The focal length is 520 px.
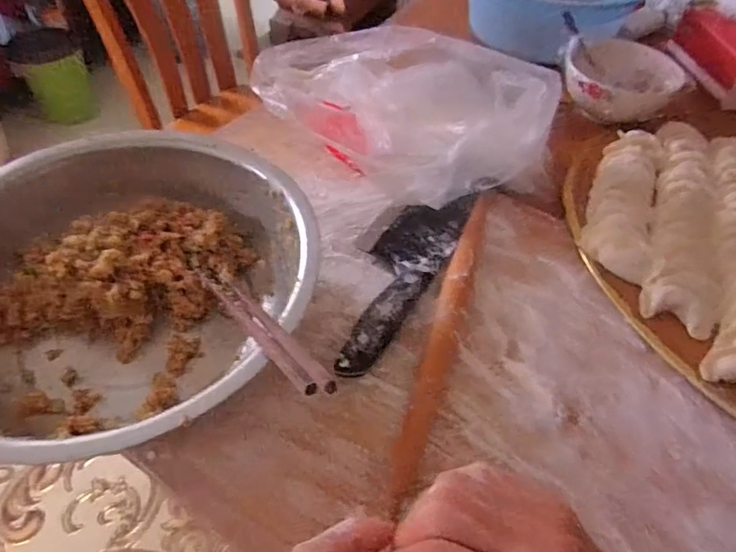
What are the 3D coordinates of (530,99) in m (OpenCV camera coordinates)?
(0.159, -0.174, 0.508)

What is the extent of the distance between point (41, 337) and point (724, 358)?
517 millimetres

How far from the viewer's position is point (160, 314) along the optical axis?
0.41 m

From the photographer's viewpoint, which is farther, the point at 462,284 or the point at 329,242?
the point at 329,242

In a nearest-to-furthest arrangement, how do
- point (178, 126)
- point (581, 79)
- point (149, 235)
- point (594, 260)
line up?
point (149, 235) < point (594, 260) < point (581, 79) < point (178, 126)

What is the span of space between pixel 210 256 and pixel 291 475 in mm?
188

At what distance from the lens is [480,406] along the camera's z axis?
1.255 ft

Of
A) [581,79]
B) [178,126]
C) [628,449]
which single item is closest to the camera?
[628,449]

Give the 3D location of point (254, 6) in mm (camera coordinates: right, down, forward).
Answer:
(-453, -1071, 2034)

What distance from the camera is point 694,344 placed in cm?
41.4

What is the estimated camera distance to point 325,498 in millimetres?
335

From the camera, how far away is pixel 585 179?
1.814 ft

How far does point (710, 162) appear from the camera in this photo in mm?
575

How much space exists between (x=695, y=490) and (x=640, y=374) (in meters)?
0.09

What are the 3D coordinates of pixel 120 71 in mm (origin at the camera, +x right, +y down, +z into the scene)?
(-507, -419, 1050)

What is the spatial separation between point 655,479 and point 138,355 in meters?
0.37

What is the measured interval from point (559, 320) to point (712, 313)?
0.405 ft

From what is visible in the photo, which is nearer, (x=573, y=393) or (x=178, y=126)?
(x=573, y=393)

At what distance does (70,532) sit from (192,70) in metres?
0.97

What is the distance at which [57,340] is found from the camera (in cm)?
40.1

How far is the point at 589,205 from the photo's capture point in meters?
0.51

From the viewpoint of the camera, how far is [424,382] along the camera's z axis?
38.7cm
